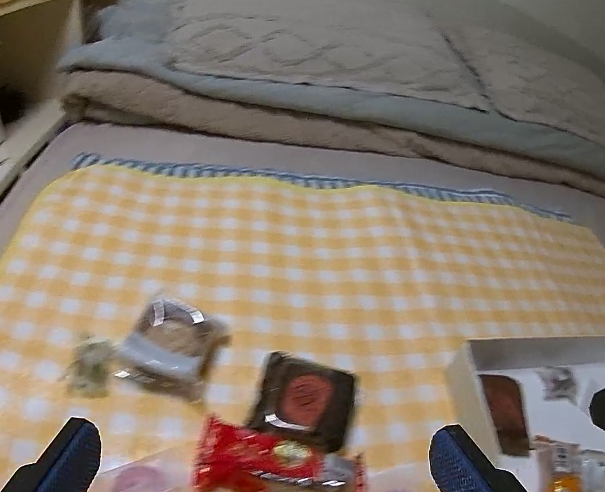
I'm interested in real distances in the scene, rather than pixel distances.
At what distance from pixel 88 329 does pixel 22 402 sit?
0.098 metres

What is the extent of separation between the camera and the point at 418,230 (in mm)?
560

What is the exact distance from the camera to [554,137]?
0.853m

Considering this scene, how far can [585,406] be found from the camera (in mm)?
361

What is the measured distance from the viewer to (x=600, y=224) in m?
0.785

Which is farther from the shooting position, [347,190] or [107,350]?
[347,190]

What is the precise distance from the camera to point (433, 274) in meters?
0.496

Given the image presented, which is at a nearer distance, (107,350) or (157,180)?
(107,350)

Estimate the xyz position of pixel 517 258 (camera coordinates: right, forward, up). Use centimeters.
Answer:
(32.4, 55.6, -0.8)

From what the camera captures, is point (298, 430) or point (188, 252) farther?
point (188, 252)

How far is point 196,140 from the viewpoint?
28.43 inches

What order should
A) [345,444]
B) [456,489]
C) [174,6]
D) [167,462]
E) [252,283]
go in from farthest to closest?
[174,6] → [252,283] → [345,444] → [167,462] → [456,489]

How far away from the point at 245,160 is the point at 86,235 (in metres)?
0.333

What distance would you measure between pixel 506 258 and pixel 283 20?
2.164 ft

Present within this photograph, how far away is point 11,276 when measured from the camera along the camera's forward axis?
0.349 meters

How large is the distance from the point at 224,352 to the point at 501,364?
287mm

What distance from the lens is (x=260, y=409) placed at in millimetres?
295

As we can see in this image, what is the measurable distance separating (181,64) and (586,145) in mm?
991

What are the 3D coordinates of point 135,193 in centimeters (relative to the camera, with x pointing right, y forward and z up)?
(-22.1, 51.6, 7.6)

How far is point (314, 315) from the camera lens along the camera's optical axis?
41.6 centimetres

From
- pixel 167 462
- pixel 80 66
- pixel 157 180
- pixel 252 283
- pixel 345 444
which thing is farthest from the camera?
pixel 80 66

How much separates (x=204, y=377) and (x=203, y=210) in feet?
0.828

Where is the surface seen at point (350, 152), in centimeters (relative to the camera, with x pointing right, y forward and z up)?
(9.7, 79.5, 18.6)
